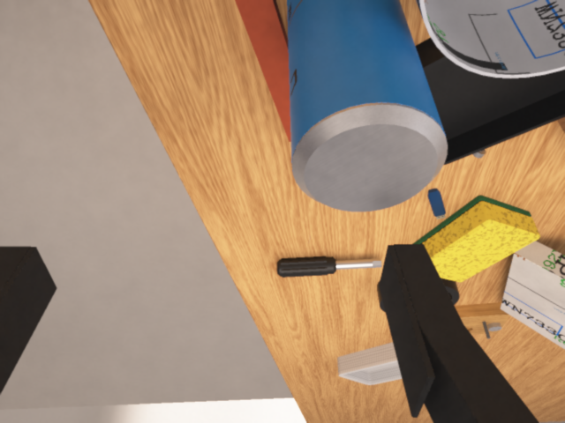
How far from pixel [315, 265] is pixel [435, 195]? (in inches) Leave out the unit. 5.8
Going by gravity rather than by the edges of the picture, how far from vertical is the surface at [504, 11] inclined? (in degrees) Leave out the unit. 3
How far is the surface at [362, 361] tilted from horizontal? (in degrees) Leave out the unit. 90
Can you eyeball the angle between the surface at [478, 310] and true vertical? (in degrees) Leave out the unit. 0
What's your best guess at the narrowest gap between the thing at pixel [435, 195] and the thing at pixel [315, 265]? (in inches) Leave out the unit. 3.1
